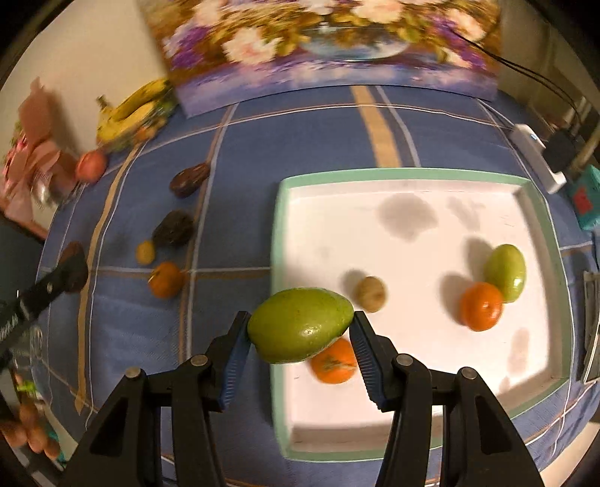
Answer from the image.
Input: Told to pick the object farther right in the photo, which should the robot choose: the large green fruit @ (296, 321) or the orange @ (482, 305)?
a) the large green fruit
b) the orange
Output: b
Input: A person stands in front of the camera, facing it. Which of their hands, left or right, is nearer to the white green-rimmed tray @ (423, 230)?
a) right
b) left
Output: b
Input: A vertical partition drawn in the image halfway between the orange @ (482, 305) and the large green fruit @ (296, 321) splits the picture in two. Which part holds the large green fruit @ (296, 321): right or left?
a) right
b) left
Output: b
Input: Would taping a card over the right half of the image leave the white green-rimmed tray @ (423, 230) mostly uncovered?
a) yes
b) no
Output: b
